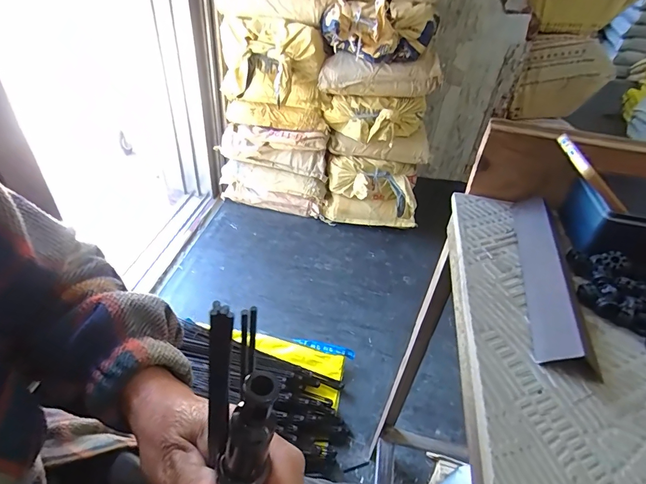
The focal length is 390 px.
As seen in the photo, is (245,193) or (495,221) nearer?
(495,221)

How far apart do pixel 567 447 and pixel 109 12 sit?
74.43 inches

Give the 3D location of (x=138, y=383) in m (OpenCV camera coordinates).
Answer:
(-0.119, 0.091, 0.248)

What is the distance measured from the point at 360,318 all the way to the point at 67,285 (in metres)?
1.141

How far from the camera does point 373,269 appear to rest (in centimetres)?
159.8

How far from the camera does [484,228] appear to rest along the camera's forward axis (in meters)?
0.451

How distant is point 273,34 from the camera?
1.366 meters

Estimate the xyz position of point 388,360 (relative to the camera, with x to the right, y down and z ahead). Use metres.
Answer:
(0.213, 0.384, 1.250)

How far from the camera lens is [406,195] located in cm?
160.0

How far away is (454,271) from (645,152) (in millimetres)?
246

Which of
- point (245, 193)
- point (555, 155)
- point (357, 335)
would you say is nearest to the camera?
point (555, 155)

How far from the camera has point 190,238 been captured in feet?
5.467

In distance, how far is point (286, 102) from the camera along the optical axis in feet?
5.038

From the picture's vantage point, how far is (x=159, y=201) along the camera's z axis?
7.627ft

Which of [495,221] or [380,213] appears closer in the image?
[495,221]

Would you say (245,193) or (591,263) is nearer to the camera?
(591,263)

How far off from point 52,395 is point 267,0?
144.7 centimetres

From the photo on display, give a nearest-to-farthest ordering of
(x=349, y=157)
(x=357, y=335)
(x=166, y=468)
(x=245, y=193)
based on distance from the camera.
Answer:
(x=166, y=468), (x=357, y=335), (x=349, y=157), (x=245, y=193)

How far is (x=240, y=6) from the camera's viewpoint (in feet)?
4.522

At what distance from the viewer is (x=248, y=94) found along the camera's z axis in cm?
156.7

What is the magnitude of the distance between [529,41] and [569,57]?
241 mm

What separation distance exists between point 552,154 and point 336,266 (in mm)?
1152

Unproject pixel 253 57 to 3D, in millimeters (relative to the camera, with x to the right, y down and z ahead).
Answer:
(-250, -668, 1397)
